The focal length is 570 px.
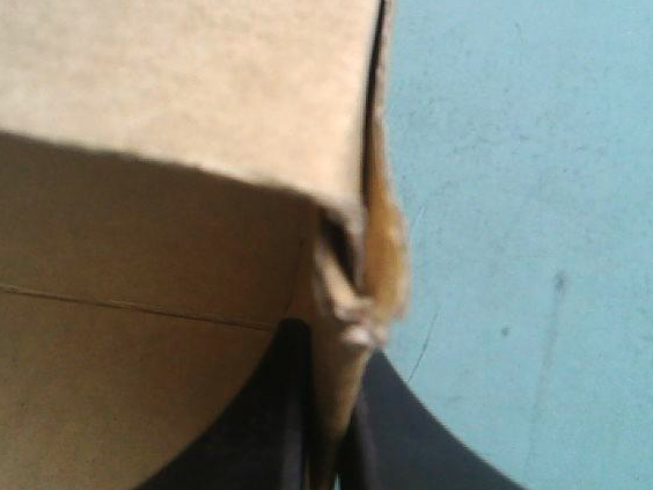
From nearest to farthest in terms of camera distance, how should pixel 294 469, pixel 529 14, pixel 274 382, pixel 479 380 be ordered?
pixel 294 469 → pixel 274 382 → pixel 479 380 → pixel 529 14

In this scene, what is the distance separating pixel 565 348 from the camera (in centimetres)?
26.8

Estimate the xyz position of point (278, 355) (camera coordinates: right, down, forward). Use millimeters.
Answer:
(-9, 19, 102)

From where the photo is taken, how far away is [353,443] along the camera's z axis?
79 mm

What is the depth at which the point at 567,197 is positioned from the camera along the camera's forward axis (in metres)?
0.290

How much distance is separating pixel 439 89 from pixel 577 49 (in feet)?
0.276

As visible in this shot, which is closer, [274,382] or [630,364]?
[274,382]

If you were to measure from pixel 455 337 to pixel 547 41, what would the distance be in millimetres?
176

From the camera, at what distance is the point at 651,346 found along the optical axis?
0.272 m

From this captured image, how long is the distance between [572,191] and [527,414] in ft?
0.366

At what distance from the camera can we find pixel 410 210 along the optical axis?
0.920 feet

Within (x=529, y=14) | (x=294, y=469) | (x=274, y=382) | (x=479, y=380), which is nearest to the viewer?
(x=294, y=469)

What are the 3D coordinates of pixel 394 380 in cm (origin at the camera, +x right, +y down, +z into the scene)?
(1.1, 2.2, 9.5)

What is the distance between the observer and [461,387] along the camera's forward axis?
0.848 feet

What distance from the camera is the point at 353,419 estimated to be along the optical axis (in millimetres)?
84

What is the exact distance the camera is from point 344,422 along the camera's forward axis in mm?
84

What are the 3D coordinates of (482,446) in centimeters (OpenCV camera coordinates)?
(6.6, 8.6, 25.3)

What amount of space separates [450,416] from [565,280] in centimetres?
8.5

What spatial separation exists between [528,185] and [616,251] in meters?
0.052

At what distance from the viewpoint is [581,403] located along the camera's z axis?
0.262 meters

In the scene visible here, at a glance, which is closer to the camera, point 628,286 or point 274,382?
point 274,382

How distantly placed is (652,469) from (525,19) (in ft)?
0.766

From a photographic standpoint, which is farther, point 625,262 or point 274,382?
point 625,262
